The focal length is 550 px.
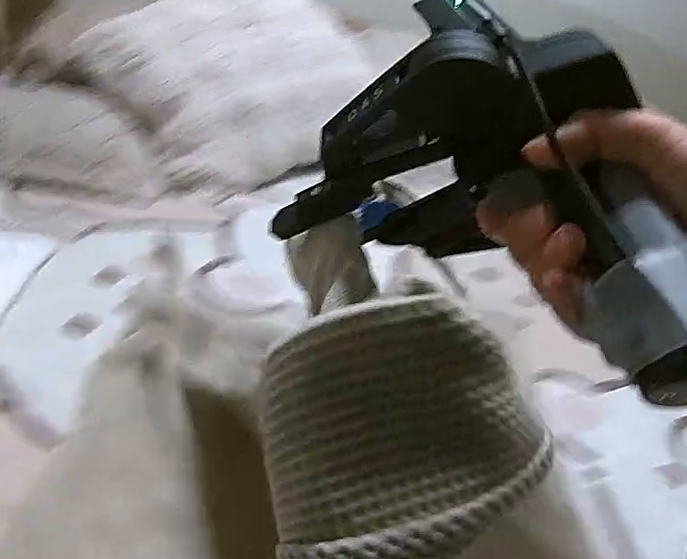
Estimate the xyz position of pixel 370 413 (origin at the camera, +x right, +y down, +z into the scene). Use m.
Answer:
(0.004, 0.021, 0.084)

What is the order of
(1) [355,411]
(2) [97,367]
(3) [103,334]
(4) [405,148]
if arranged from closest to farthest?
(1) [355,411]
(4) [405,148]
(2) [97,367]
(3) [103,334]

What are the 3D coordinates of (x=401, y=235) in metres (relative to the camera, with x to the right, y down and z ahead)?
(0.027, -0.021, 0.256)

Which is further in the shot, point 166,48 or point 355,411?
point 166,48

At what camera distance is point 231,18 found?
691mm

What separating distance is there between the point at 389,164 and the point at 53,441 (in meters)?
0.233

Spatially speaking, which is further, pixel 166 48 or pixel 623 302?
pixel 166 48

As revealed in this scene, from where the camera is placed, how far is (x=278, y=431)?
0.088 m

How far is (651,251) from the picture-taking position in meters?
0.156

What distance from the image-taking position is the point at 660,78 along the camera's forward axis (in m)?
1.242

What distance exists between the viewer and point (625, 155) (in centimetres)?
17.2

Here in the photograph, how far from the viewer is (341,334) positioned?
0.282 feet

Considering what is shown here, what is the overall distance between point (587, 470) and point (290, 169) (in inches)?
21.69

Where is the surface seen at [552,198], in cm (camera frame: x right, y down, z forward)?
(7.8, -3.4, 19.7)

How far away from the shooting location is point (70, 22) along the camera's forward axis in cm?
72.5

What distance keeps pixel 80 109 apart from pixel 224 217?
0.266m

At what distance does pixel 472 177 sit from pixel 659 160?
0.251ft

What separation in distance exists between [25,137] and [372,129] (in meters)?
0.561

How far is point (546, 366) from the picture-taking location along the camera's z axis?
420 millimetres

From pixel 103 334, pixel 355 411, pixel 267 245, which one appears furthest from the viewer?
pixel 267 245

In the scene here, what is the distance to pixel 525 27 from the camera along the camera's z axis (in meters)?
1.188

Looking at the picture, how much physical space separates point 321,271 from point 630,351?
0.150 meters
